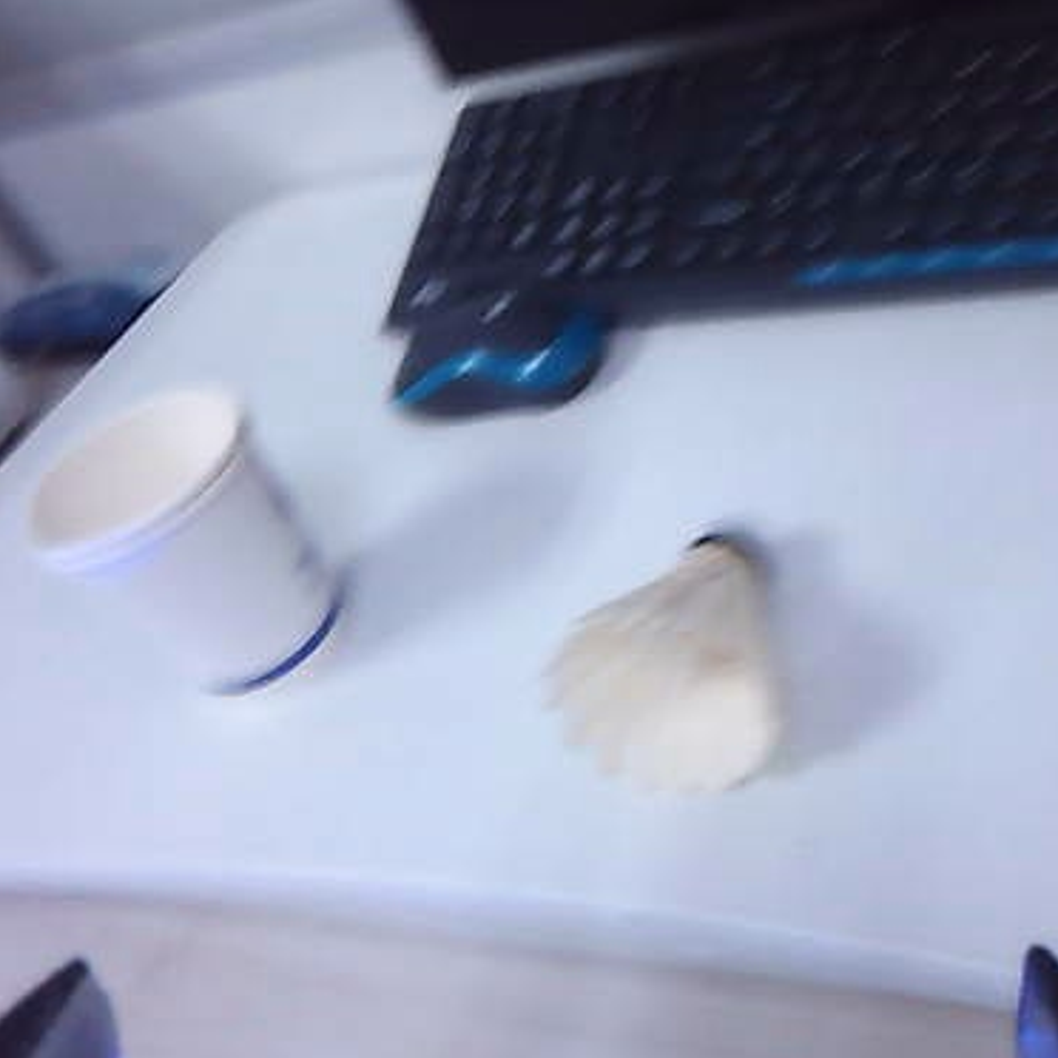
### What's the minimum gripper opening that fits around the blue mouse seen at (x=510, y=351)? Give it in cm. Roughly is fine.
Approximately 4 cm.

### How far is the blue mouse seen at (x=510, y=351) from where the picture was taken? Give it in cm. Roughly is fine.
Approximately 50 cm.

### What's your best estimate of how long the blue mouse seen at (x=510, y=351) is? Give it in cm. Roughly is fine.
Approximately 9 cm.

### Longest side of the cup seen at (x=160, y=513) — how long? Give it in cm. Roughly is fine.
Approximately 10 cm.

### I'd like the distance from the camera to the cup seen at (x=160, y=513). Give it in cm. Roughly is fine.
Approximately 38 cm.

